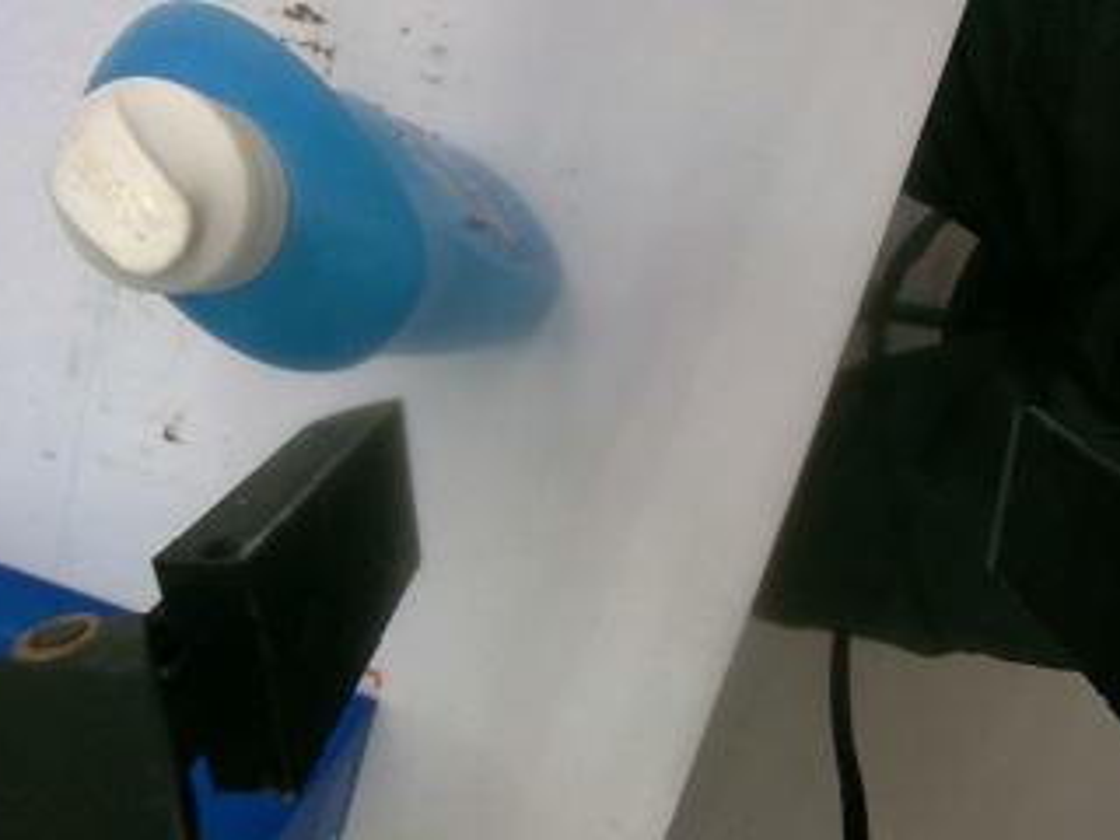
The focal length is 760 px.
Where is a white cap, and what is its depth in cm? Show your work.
Location: (169, 190)
Opposite edges: (125, 281), (214, 103)
Apparent size = sqrt((214 - 125)^2 + (281 - 103)^2) = 199 px
Real size: about 3.0 cm
Depth = focal length * real size / apparent size = 760 * 3.0 / 199 = 11.5 cm
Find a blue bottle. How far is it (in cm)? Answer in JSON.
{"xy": [257, 201], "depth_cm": 11.8}
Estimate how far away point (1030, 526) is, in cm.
9.6
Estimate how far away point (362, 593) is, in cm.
8.9
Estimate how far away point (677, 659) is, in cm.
32.4
